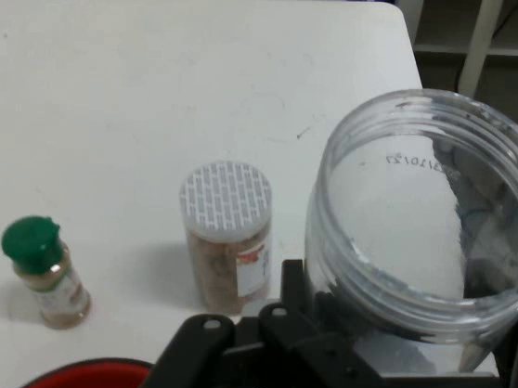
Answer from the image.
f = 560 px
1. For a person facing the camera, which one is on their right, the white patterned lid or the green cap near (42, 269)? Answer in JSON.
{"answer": "the green cap"}
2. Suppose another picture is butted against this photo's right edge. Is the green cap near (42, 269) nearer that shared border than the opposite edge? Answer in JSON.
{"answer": "no"}
